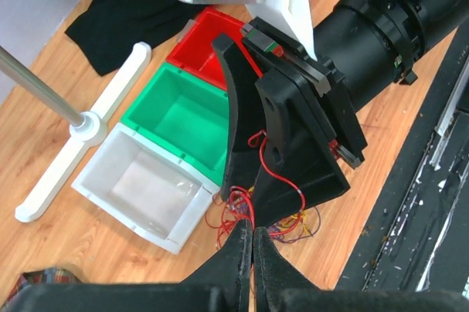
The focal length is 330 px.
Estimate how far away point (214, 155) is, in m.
0.558
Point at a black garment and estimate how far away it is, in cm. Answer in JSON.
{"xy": [117, 23], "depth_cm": 61.4}
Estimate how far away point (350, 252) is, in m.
0.493
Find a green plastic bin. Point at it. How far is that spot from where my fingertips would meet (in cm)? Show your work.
Where the fingertips would meet: pixel (252, 230), depth ≈ 14.9 cm
Green plastic bin: pixel (178, 112), depth ≈ 58.9 cm
Ahead = object depth − fingertip depth = 58.9 − 14.9 = 44.0 cm
Right of the fingertips ≈ -13.2 cm
Down from the fingertips ≈ -15.4 cm
Straight-line distance = √(ahead² + right² + down²) = √(44.0² + (-13.2)² + (-15.4)²) = 48.4 cm
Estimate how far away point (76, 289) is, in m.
0.034
